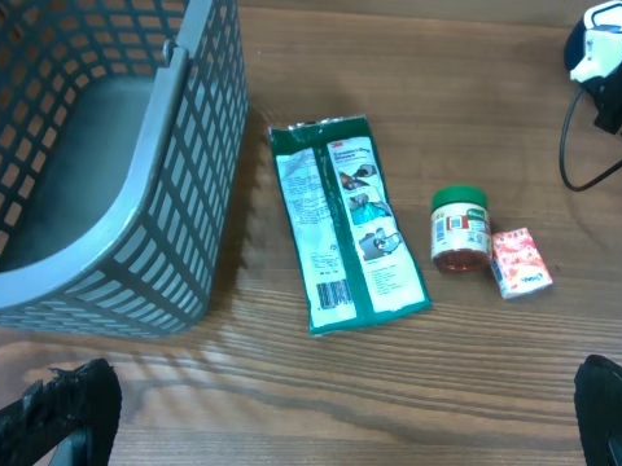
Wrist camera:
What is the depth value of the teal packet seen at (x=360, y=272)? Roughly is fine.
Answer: 49 cm.
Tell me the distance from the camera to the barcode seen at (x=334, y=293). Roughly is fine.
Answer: 47 cm.
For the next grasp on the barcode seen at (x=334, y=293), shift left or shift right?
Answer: Left.
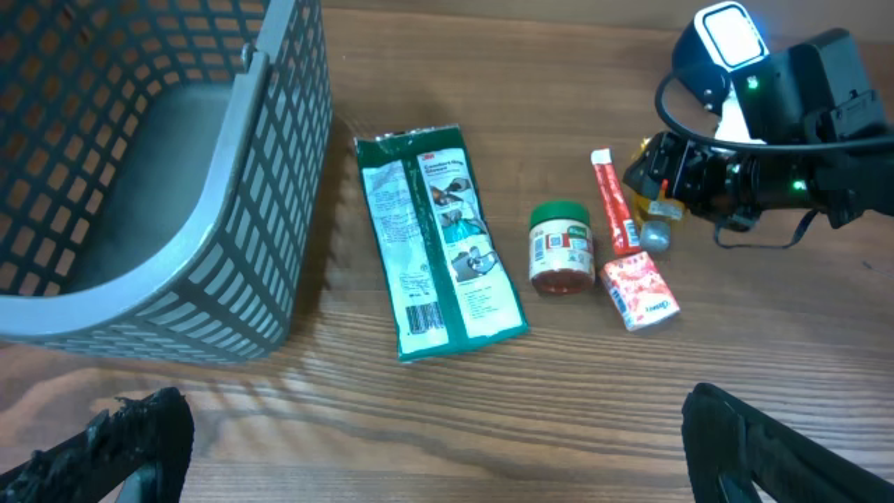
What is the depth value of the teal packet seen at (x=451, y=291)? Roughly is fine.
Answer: 49 cm.
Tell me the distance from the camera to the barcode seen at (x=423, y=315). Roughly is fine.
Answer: 47 cm.
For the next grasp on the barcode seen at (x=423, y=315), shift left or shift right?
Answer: Left.
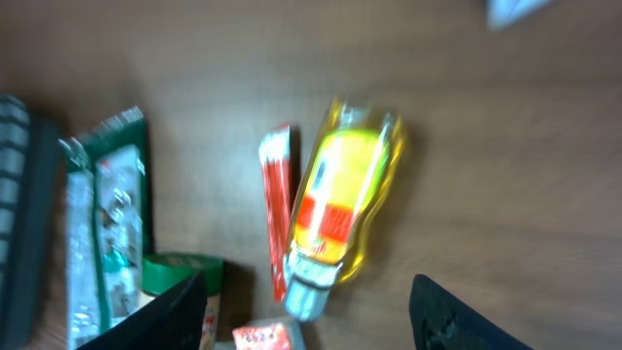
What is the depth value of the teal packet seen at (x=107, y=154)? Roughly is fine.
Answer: 36 cm.
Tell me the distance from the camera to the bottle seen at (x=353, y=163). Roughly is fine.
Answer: 22 cm.
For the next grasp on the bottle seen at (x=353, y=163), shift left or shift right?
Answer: Right.
